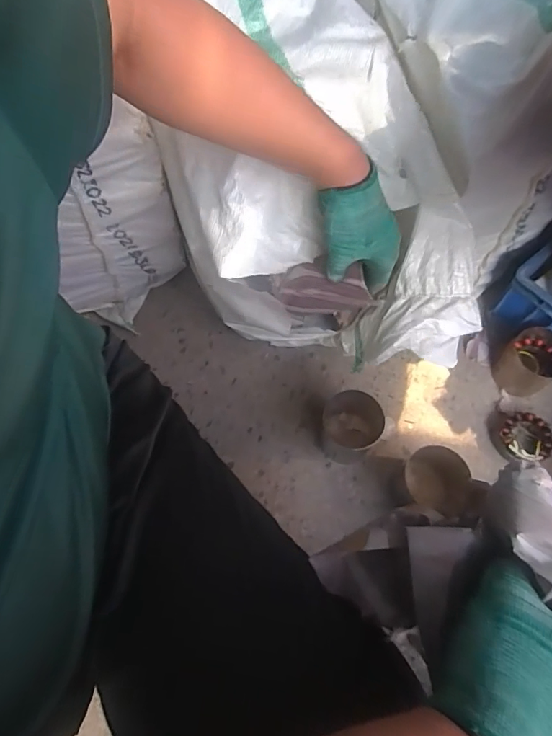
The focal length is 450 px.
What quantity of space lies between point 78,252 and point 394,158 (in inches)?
19.65

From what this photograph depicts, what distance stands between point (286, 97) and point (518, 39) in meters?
0.29

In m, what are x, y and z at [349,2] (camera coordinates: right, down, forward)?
(0.090, -0.450, 0.533)

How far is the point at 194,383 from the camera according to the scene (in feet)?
2.75

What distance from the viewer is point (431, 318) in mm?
544

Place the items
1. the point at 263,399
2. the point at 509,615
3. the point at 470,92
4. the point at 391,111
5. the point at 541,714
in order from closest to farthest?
the point at 541,714 → the point at 509,615 → the point at 470,92 → the point at 391,111 → the point at 263,399

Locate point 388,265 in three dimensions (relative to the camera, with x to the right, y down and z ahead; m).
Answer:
(0.125, -0.114, 0.492)

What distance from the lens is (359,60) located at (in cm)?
51.3

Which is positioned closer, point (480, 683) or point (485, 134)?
point (480, 683)

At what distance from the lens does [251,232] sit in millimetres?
500

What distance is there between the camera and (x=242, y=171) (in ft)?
1.63

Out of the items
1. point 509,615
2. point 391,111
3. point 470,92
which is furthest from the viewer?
point 391,111

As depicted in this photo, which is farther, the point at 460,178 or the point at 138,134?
the point at 138,134

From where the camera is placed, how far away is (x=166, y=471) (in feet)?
1.20

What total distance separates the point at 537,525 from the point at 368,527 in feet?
0.39

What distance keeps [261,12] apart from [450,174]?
0.32 m

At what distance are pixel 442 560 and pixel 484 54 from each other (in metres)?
0.52

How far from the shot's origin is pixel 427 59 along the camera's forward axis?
1.612ft

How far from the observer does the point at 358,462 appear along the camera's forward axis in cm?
77.5

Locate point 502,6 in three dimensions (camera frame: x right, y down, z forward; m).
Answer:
(0.256, -0.408, 0.489)

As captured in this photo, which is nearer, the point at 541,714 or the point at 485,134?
the point at 541,714

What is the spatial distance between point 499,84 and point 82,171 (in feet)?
1.69

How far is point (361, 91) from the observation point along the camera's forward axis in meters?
0.51
